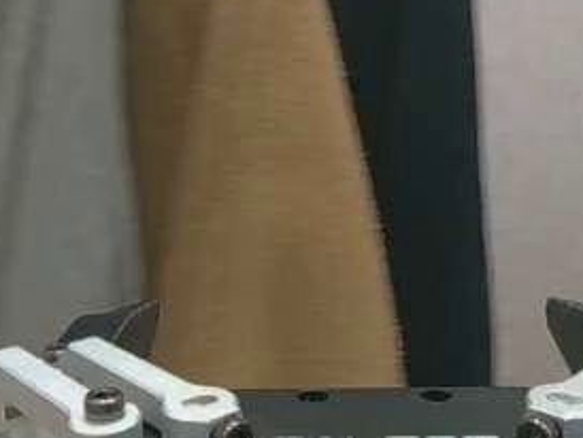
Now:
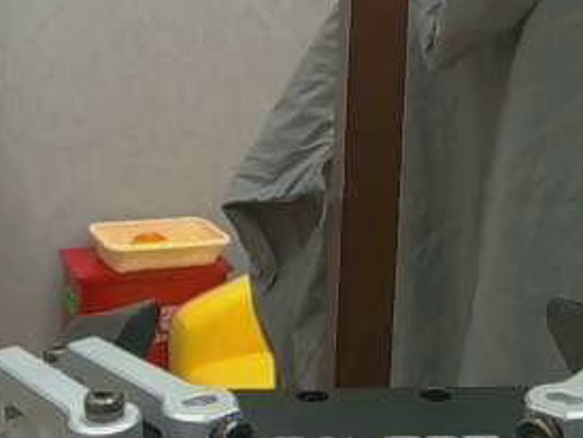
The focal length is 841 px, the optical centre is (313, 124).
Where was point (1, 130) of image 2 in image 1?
out of view
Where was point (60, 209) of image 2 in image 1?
out of view
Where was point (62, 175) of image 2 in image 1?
out of view
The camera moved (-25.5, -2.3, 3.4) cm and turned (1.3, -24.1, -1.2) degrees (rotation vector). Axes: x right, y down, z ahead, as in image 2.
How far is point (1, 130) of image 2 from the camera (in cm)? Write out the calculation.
Same point in image 1: out of view, so can't triangulate
Estimated depth ≈ 176.9 cm
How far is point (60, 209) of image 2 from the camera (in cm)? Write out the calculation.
Same point in image 1: out of view, so can't triangulate
Estimated depth ≈ 181.8 cm
